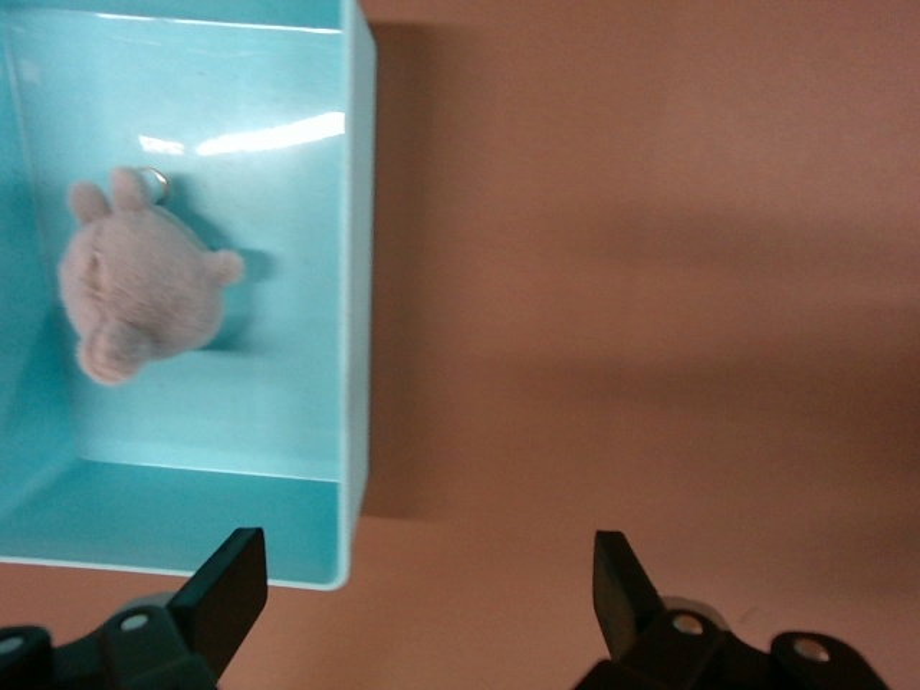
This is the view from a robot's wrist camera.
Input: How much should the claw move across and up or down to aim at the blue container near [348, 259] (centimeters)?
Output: 4.5 centimetres to the left, 9.7 centimetres up.
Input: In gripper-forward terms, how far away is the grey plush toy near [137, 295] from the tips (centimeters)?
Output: About 16.1 centimetres.
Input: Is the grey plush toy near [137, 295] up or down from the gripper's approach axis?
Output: Up.
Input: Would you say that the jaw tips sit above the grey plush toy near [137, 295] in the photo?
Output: No.
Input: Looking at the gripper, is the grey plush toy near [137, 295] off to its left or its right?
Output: Left.
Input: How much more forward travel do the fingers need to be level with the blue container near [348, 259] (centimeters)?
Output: About 10.9 centimetres.
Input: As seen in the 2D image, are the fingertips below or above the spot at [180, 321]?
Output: Below.
